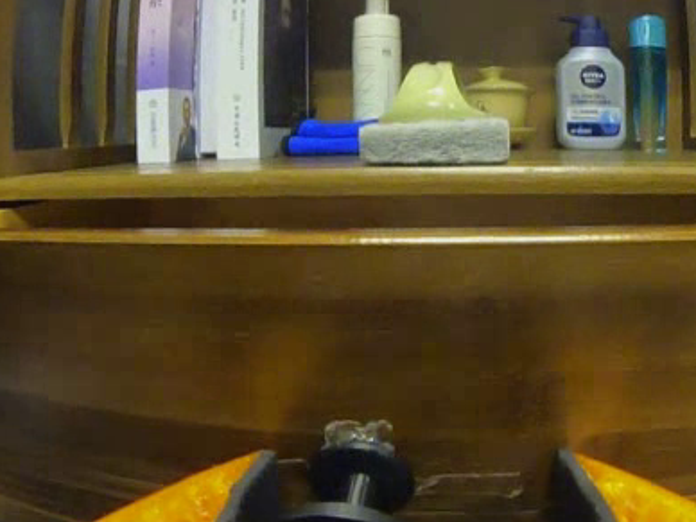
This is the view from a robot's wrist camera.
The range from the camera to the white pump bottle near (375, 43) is 47 cm.
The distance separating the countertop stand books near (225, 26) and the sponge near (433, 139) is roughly 24 cm.
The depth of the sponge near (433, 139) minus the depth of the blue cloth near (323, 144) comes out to -17 cm.
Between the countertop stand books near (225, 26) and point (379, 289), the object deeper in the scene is the countertop stand books near (225, 26).
